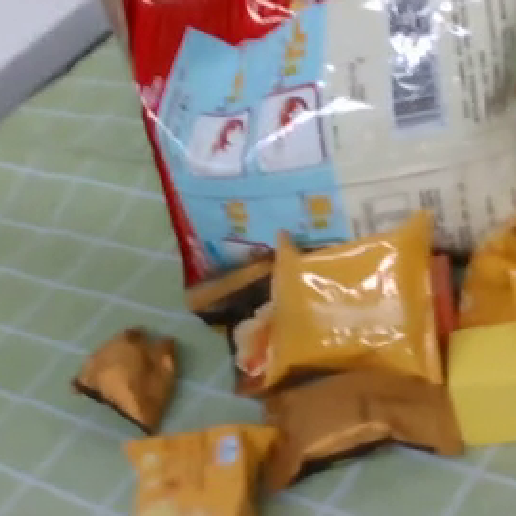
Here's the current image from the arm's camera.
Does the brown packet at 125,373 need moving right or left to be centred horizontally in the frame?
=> Right.
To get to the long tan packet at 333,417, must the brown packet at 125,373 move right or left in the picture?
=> Right.
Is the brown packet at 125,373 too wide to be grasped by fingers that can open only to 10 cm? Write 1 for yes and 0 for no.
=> 0
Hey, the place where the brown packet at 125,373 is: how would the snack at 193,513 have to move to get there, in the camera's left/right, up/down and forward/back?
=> 3.2 cm left, 5.4 cm up, 7.3 cm forward.
